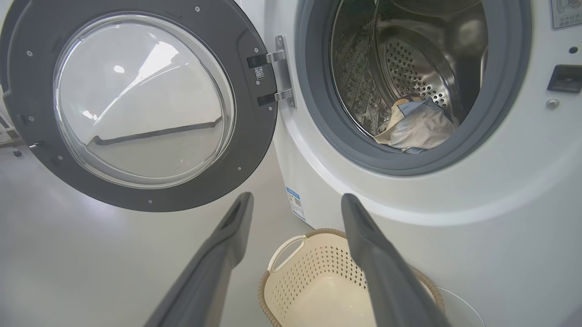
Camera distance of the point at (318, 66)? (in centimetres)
It's about 44.1 centimetres away.

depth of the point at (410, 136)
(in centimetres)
Looks like 39.6 centimetres.

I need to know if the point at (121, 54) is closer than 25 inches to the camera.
Yes

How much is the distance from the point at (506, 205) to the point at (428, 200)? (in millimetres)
Around 101 millimetres.

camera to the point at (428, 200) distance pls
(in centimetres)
Approximately 34.0 centimetres.

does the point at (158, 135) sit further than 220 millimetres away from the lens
Yes

